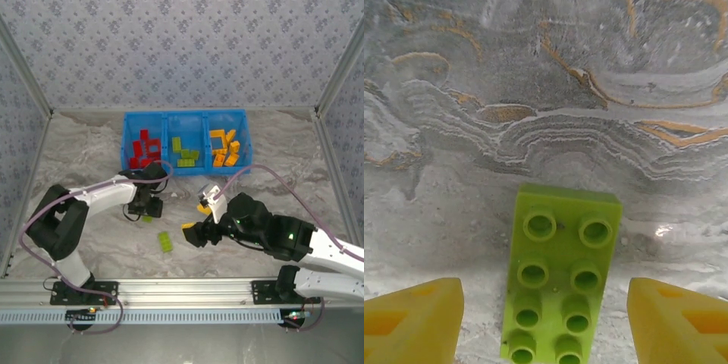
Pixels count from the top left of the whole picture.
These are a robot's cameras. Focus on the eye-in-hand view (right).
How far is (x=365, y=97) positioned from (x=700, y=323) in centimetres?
11.0

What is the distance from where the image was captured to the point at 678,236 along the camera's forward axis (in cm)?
10.0

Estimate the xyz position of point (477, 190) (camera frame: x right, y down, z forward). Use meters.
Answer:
(-0.022, 0.003, 0.096)

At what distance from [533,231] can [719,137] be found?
63 mm

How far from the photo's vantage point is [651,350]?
0.246 feet

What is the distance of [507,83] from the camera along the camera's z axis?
0.086 metres

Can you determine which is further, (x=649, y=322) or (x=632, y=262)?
(x=632, y=262)

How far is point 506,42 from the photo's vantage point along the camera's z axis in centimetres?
8.3

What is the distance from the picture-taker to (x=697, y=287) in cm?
10.6

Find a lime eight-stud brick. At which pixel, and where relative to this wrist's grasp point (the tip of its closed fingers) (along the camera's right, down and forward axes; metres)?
[559,285], offset (0.005, -0.002, 0.002)

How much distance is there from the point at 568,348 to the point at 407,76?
0.101 metres

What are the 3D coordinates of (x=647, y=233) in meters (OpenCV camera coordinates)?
(0.034, 0.017, 0.100)

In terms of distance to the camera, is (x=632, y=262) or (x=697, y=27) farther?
(x=632, y=262)

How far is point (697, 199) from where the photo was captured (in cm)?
9.7

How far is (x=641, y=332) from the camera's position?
0.268ft

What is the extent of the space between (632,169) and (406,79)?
7.3 centimetres

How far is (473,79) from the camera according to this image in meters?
0.086
